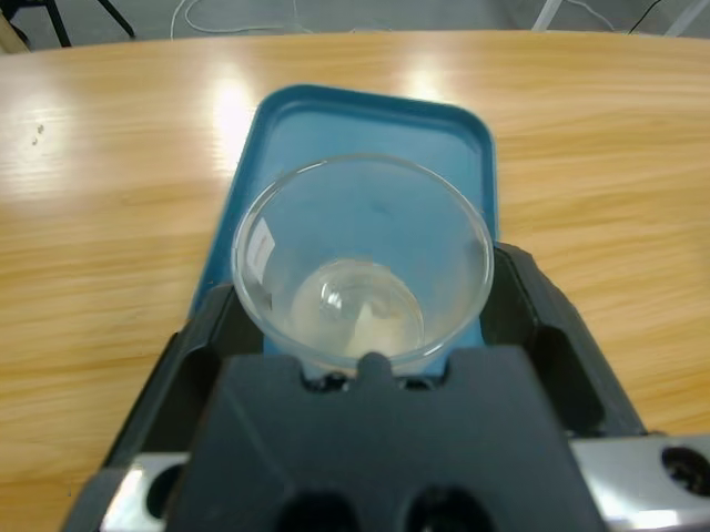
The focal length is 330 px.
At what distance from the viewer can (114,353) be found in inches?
6.87

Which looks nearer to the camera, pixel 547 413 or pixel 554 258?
pixel 547 413

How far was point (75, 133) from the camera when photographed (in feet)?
0.74

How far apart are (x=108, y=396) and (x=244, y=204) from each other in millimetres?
130

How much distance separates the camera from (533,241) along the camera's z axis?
0.22 m

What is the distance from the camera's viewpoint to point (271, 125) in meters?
0.24

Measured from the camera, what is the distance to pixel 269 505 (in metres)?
0.04

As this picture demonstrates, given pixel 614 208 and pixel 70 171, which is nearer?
pixel 70 171

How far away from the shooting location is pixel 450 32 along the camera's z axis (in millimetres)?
301

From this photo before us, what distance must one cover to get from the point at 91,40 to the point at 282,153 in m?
1.82

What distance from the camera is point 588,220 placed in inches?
9.11

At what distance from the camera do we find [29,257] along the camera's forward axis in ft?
0.63

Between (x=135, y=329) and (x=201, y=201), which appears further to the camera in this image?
(x=201, y=201)

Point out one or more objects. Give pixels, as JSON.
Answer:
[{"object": "clear glass cup", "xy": [363, 267]}]

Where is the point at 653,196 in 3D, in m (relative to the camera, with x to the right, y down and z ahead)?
(0.219, -0.068, 0.244)

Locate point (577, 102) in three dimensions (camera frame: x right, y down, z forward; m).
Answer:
(0.183, -0.157, 0.278)

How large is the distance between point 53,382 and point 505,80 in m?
0.38

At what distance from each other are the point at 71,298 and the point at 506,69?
366 millimetres
